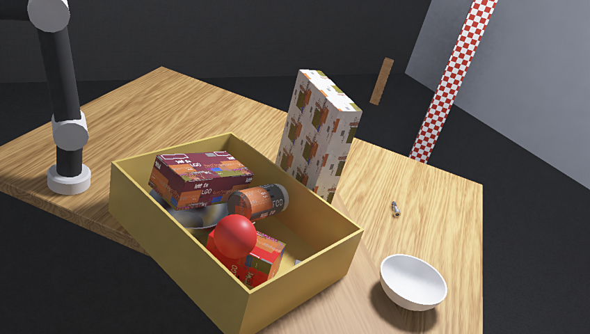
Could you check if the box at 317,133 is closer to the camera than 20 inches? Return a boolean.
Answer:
False
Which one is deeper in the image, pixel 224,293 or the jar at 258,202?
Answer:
The jar at 258,202
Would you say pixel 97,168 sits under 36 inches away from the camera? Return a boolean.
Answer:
False
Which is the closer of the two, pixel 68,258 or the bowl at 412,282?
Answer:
The bowl at 412,282
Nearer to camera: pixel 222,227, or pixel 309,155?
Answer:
Pixel 222,227
